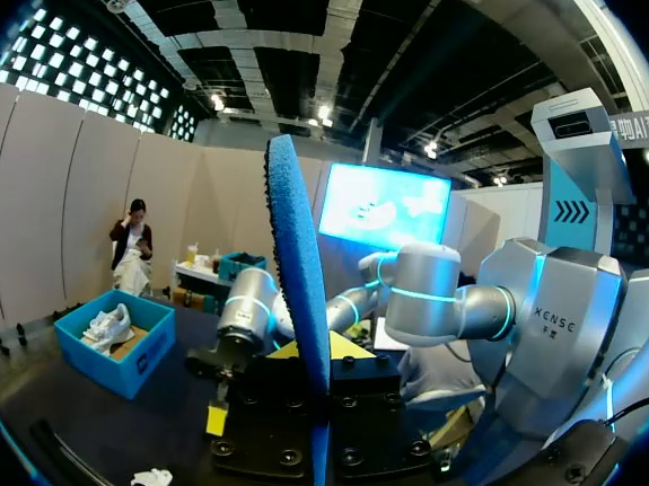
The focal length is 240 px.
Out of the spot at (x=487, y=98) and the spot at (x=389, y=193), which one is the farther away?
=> the spot at (x=487, y=98)
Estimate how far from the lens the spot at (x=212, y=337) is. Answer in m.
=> About 0.84 m.
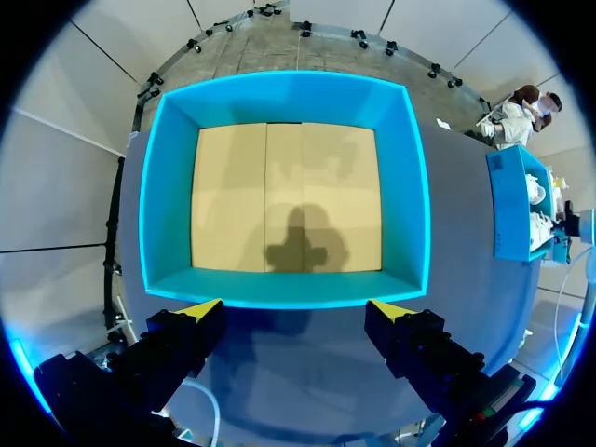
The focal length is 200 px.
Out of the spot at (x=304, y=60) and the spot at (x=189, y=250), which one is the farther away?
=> the spot at (x=304, y=60)
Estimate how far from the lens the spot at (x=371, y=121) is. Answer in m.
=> About 0.31 m.
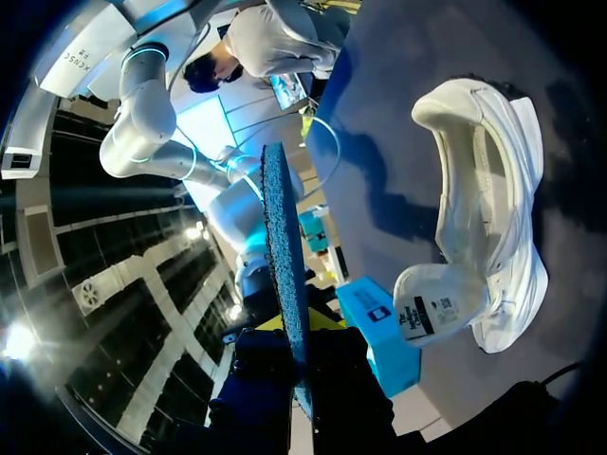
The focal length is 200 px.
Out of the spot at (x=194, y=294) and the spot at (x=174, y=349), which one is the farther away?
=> the spot at (x=194, y=294)
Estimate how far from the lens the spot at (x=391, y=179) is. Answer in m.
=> About 0.36 m.
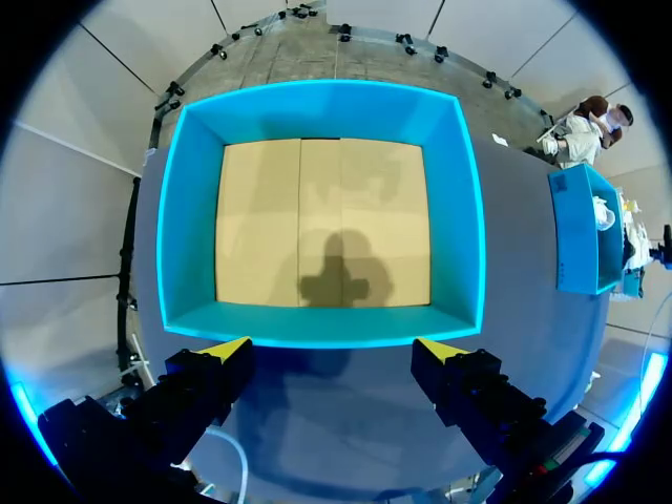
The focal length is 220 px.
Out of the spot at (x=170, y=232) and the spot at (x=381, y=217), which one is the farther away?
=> the spot at (x=381, y=217)
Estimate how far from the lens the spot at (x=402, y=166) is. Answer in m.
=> About 0.34 m.
